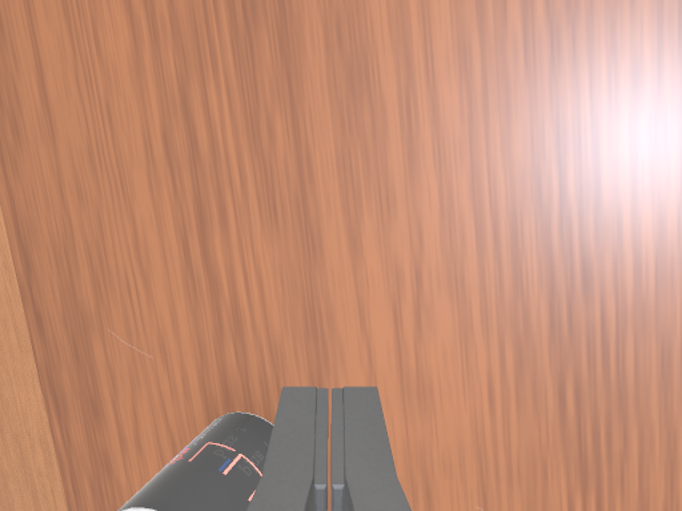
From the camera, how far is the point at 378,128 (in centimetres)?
29.8

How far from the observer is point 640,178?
264mm

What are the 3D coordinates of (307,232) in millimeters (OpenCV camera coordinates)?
(-21, -14, 324)

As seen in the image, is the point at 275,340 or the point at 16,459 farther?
the point at 16,459

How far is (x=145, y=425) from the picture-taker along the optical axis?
0.39 meters

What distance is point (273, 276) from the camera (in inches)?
13.26

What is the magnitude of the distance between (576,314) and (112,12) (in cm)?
33.0

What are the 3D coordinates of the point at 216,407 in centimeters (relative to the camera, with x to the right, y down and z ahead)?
(-8.7, 10.6, 37.1)

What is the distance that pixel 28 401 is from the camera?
1486 mm

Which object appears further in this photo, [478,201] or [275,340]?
[275,340]

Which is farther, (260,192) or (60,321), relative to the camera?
(60,321)

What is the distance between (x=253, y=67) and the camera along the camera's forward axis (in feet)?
1.03

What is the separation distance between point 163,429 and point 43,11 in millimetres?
297

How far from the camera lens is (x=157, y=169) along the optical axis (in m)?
0.35

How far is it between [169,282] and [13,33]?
198 mm

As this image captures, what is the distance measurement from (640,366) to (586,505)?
0.293 ft

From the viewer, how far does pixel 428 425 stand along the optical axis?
0.33 metres

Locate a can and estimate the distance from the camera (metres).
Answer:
(211,469), 0.300 metres
